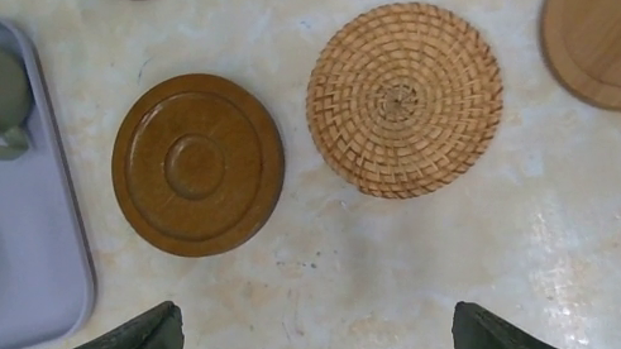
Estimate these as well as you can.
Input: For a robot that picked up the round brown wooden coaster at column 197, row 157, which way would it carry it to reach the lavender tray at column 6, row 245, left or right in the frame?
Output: Left.
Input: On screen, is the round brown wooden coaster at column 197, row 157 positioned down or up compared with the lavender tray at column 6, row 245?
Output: Up.
